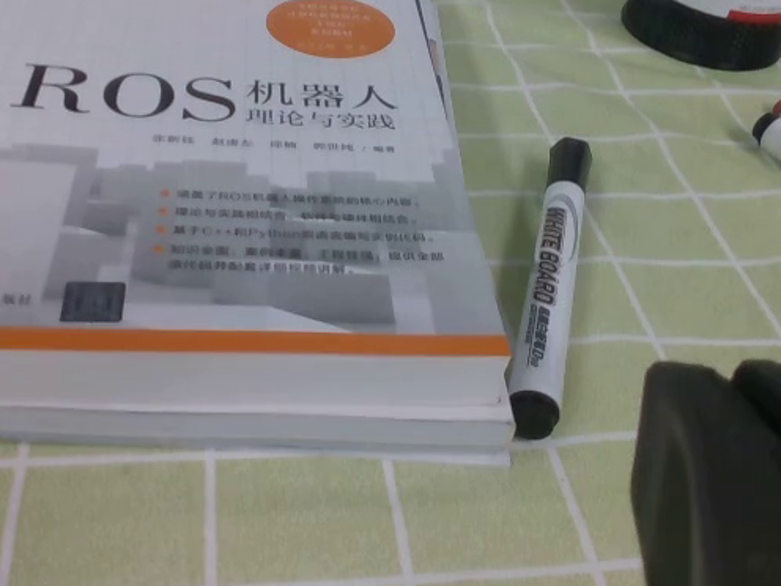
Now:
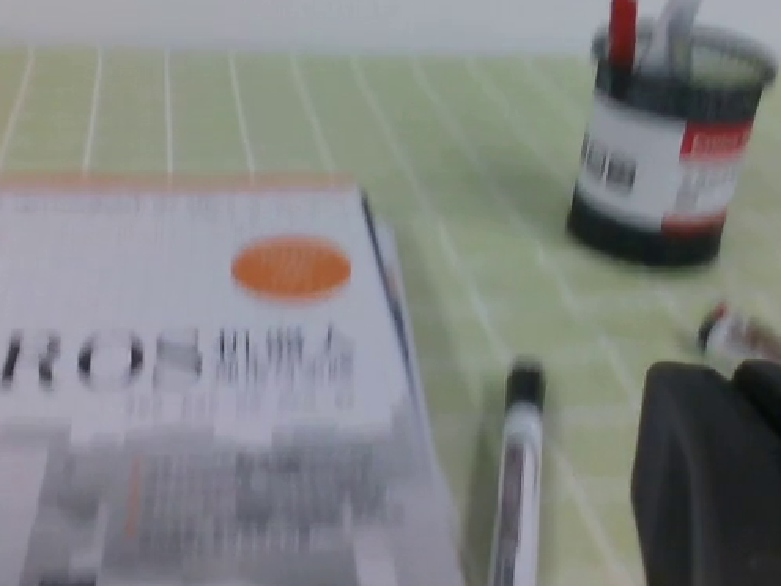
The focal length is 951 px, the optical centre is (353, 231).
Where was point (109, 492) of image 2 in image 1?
[137, 215]
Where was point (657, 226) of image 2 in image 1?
[723, 17]
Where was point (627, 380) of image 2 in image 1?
[674, 168]
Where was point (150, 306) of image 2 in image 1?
[181, 48]
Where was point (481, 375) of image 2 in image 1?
[521, 151]
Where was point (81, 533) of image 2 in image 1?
[108, 249]
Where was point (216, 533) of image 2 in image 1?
[247, 261]
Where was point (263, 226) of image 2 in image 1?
out of view
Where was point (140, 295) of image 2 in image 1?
[171, 37]
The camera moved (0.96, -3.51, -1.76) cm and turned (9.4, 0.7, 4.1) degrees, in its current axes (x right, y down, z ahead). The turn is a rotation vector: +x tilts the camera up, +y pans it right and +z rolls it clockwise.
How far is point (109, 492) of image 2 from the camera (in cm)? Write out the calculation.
Match in image 1: (137, 215)
Lens distortion: small
Corrected for the turn = (137, 215) rotated by (-9.4, -0.7, -4.1) degrees = (127, 388)
Parallax in y = 388 - 492 = -104 px
Pixels from centre = 388 - 231 = 157 px
Depth = (focal length * move down - pixels from centre * move ahead) / parallax = (951 * (-3.51) - 157 * (-1.76)) / (-104) = (-3338.01 - (-276.32)) / (-104) = -3061.69 / (-104) = 29.4 cm
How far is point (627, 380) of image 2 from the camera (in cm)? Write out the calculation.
Match in image 1: (674, 168)
Lens distortion: small
Corrected for the turn = (674, 168) rotated by (-9.4, -0.7, -4.1) degrees = (662, 302)
Parallax in y = 302 - 380 = -78 px
Pixels from centre = 302 - 231 = 71 px
Depth = (focal length * move down - pixels from centre * move ahead) / parallax = (951 * (-3.51) - 71 * (-1.76)) / (-78) = (-3338.01 - (-124.96)) / (-78) = -3213.05 / (-78) = 41.2 cm
